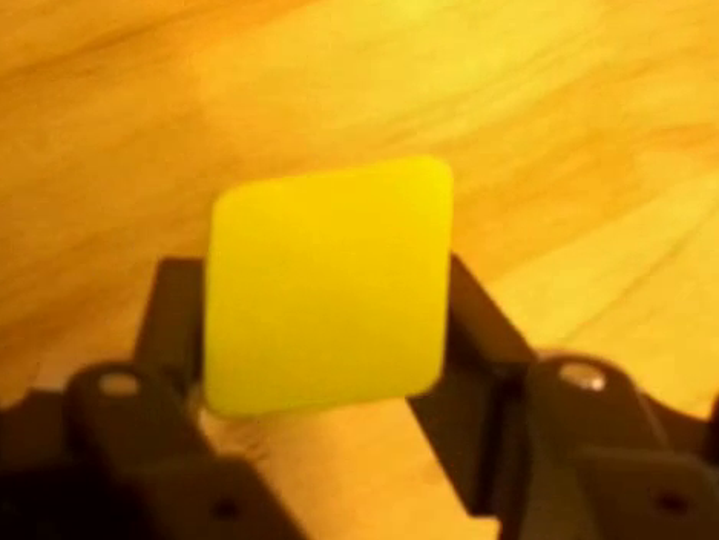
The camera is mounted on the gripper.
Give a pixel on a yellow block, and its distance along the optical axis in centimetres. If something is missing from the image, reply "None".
(x=328, y=286), 14.5 cm
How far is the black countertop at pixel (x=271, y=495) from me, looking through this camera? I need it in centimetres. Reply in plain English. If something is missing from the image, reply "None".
None
